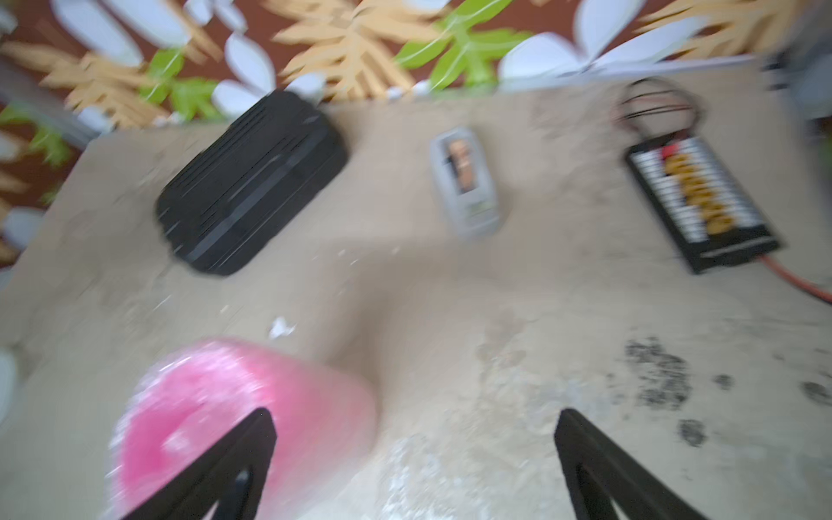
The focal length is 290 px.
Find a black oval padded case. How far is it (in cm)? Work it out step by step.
Pixel: (251, 180)
Opposite edges: (174, 256), (321, 110)
Size in pixels = sqrt((321 - 174)^2 + (256 - 110)^2) = 207 px
Physical size ≈ 24.0 cm
Depth = focal length * physical size / size in pixels = 290 * 24.0 / 207 = 33.6 cm
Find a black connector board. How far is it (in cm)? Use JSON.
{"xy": [702, 203], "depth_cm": 27.9}
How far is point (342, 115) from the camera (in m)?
0.465
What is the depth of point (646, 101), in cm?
35.3
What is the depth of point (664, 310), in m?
0.271
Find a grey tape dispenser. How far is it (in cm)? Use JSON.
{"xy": [466, 189], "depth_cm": 32.1}
